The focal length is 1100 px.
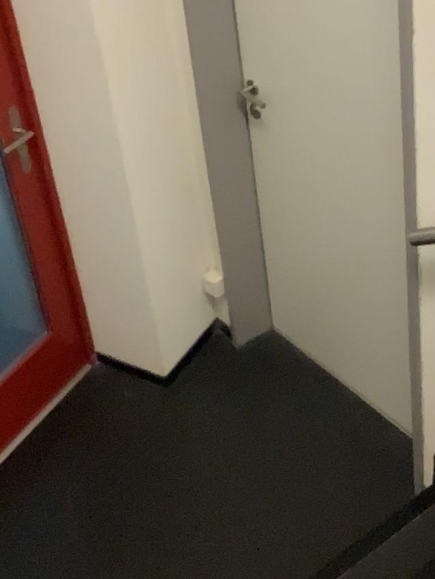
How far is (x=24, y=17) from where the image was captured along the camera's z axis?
3127 mm

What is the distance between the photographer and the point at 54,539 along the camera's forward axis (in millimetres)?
3377

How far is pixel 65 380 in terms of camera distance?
12.7 ft

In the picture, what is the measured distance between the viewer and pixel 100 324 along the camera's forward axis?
12.7ft

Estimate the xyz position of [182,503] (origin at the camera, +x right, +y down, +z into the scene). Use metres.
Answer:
(-0.10, 0.64, 3.42)

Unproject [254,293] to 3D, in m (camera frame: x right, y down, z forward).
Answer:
(0.13, 0.01, 3.88)

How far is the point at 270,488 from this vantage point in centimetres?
342

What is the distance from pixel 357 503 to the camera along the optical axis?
332 centimetres

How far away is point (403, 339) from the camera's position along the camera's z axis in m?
3.25

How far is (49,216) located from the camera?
11.7 feet

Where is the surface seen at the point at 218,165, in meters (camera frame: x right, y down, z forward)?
(0.00, -0.41, 3.59)

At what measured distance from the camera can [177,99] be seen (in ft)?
11.3
